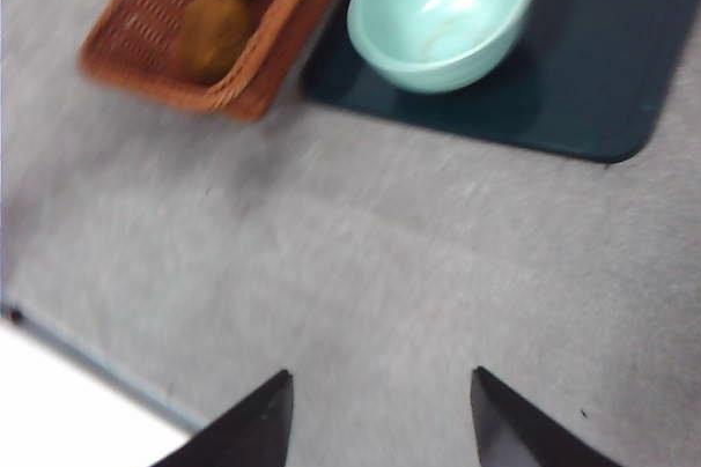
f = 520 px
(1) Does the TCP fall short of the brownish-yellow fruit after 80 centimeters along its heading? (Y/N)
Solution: N.
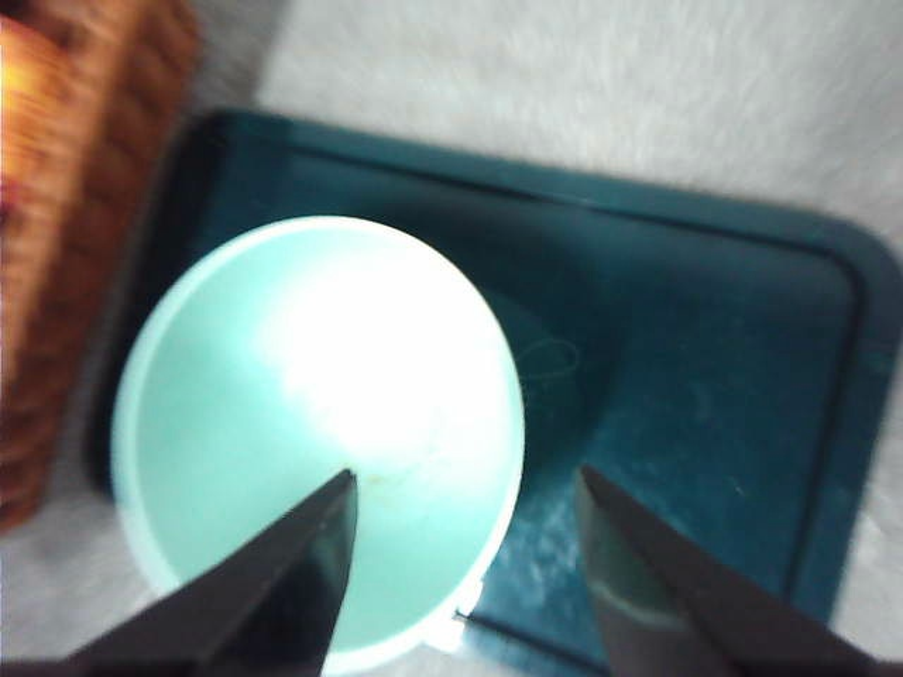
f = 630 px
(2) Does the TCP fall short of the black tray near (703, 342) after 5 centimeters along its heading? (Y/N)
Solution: Y.
